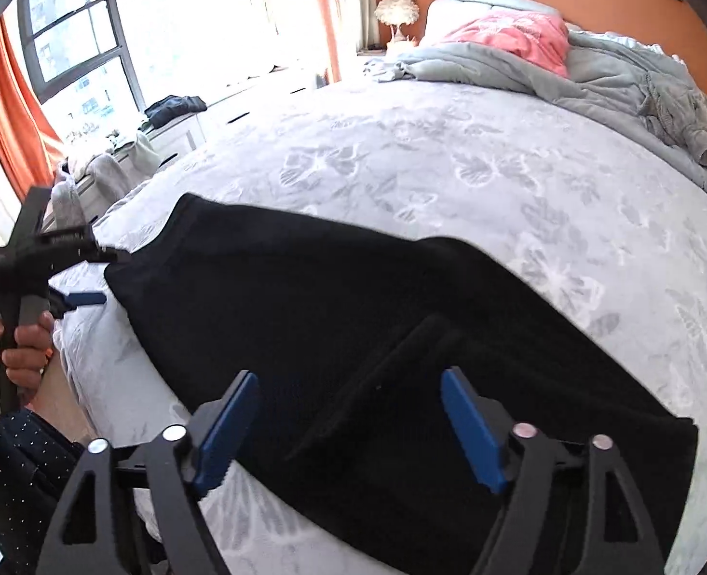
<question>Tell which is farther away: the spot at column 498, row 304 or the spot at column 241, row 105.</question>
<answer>The spot at column 241, row 105.</answer>
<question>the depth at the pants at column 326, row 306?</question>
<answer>23.6 centimetres.</answer>
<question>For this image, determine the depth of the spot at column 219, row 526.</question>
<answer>13.8 centimetres.</answer>
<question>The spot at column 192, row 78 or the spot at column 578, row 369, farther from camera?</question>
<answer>The spot at column 192, row 78.</answer>
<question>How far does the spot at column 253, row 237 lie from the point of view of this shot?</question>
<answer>28.6 centimetres.</answer>
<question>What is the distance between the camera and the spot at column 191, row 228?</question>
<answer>31.4 centimetres.</answer>
